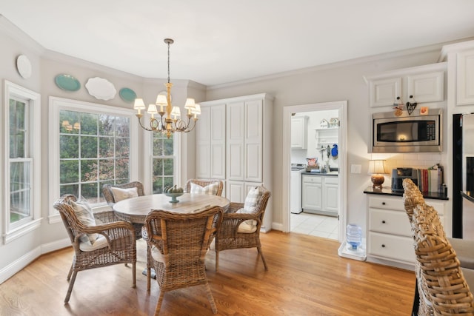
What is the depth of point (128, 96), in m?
4.39
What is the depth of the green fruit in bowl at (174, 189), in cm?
292.2
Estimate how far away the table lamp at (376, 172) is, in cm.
336.7
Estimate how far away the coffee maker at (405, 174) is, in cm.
310.5
